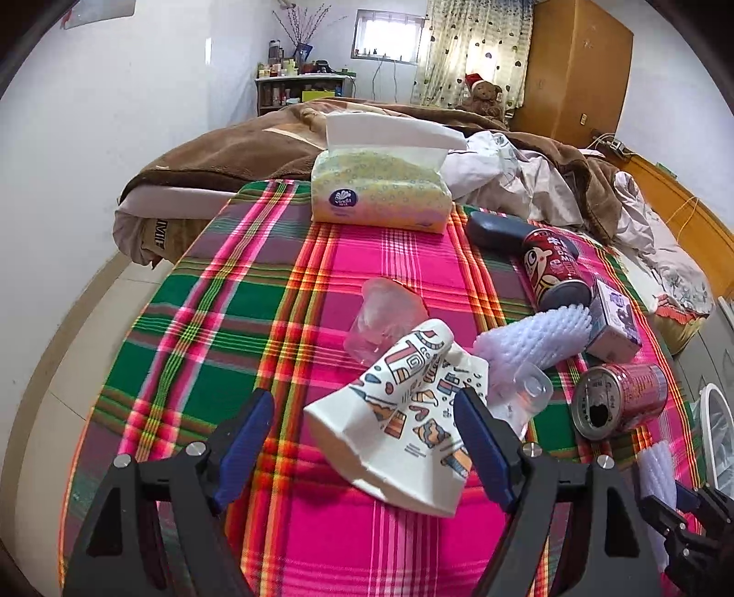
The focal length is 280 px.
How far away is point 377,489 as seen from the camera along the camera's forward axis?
0.373 ft

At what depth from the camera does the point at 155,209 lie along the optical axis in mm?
388

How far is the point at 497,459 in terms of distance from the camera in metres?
0.070

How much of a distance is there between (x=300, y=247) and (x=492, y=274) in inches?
6.88

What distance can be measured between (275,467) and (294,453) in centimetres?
1.2

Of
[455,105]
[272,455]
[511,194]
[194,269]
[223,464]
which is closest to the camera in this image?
[223,464]

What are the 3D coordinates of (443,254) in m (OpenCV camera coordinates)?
(0.075, -0.059, 0.251)

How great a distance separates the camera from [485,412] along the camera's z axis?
0.091 meters

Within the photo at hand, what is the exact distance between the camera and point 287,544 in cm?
9.4

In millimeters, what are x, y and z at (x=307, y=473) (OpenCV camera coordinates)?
(-26, 74, 119)

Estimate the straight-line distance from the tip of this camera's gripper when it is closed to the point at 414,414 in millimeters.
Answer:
28

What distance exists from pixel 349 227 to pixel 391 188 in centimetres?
5.6

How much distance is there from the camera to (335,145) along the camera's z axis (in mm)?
235

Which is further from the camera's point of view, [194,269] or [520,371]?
[194,269]

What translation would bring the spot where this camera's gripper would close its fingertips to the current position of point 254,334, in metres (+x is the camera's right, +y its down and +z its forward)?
(-0.068, -0.025, 0.039)

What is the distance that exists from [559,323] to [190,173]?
0.538 m

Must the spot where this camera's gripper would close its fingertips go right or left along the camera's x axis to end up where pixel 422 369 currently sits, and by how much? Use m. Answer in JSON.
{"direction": "right", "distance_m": 0.027}

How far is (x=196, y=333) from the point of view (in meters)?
0.164

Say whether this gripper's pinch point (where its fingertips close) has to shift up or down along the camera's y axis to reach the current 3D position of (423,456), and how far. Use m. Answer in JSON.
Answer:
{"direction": "down", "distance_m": 0.029}

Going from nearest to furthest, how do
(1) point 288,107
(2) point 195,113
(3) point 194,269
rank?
1. (3) point 194,269
2. (1) point 288,107
3. (2) point 195,113

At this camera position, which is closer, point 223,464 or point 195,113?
point 223,464

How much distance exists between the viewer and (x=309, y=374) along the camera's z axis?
0.513 ft

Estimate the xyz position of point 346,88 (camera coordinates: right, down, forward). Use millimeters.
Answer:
(-129, -1762, 1649)

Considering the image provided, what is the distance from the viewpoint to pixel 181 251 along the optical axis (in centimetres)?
45.7

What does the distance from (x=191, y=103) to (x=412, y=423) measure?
174.6 cm

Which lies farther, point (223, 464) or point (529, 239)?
point (529, 239)

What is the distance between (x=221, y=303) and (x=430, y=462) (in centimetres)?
16.5
